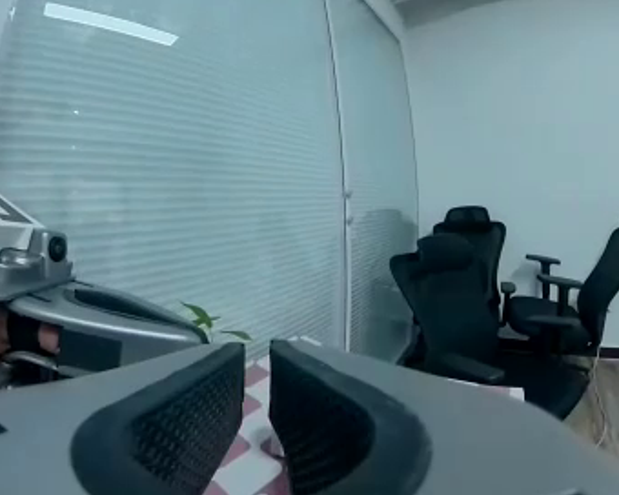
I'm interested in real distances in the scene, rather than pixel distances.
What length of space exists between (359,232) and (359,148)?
386 millimetres

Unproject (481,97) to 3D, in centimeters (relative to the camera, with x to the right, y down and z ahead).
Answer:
(136.3, -108.2, 179.5)

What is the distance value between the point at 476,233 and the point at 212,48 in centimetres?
210.2

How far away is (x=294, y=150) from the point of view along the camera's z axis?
2.795 ft

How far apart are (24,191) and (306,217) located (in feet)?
2.546

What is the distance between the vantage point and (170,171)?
0.528 m

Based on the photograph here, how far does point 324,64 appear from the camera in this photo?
98.2 cm

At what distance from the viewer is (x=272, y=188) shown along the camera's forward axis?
2.574 ft

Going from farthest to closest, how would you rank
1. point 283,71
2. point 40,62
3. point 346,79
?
1. point 346,79
2. point 283,71
3. point 40,62

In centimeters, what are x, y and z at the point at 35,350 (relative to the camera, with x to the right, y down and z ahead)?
(-13.6, 6.0, 9.8)

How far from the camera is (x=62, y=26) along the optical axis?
0.285 meters

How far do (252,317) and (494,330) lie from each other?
4.044 ft

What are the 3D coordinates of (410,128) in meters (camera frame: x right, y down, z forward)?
(0.792, -0.877, 1.949)

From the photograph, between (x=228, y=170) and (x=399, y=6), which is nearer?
(x=228, y=170)

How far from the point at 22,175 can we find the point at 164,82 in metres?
0.357

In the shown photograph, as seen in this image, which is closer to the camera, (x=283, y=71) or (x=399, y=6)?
(x=283, y=71)

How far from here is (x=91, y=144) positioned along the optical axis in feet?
1.270

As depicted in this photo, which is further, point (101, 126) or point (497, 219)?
point (497, 219)

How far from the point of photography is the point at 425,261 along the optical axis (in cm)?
128.4

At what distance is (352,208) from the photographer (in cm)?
117.3

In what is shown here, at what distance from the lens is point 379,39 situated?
1516mm

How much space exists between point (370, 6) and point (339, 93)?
100.2 centimetres

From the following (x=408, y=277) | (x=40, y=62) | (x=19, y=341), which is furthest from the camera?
(x=408, y=277)
